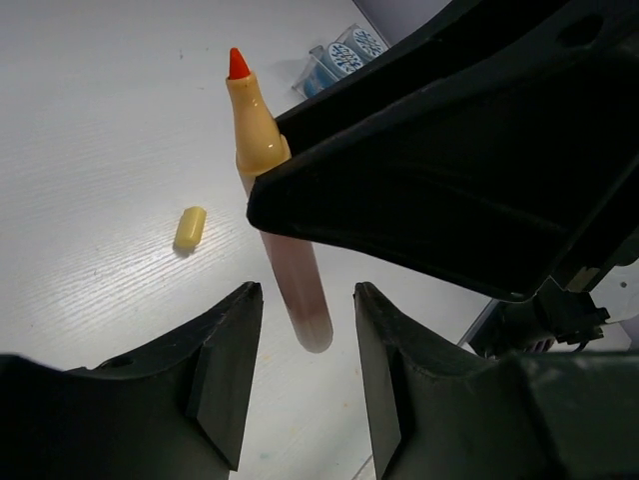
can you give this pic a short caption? A marker with an exposed tip is held in black robot jaws above a pale tabletop.
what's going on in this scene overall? A black gripper coming in from the upper right is holding a marker with its tip pointing up, over a pale surface. Another pair of dark fingers sits open at the bottom, around the marker's lower end. A small yellow piece lies on the table to the left, and some blue containers with patterned white tops are at the back.
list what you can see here marker, small yellow cap, black grippers, blue-and-white containers, pale table
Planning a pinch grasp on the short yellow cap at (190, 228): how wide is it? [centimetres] 2.4 cm.
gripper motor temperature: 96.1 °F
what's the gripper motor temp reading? The gripper motor temperature reads 96.1 °F.
